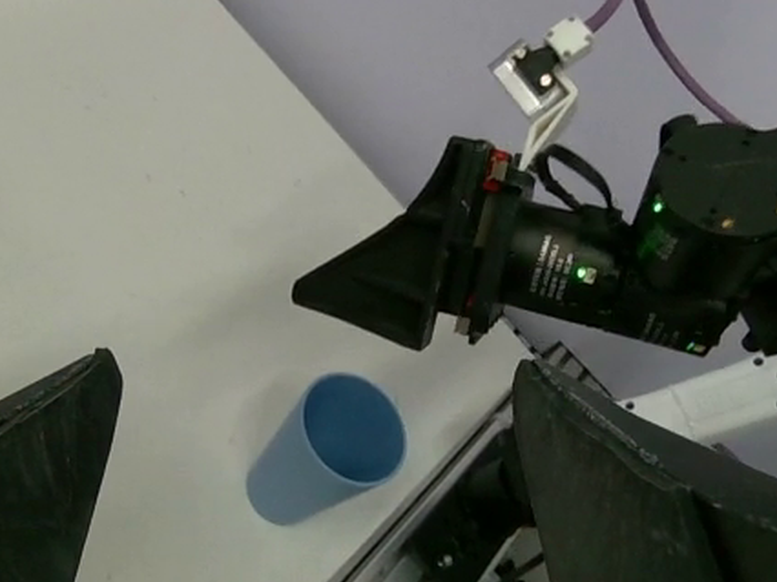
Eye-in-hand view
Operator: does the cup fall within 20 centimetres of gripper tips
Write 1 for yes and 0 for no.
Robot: 0
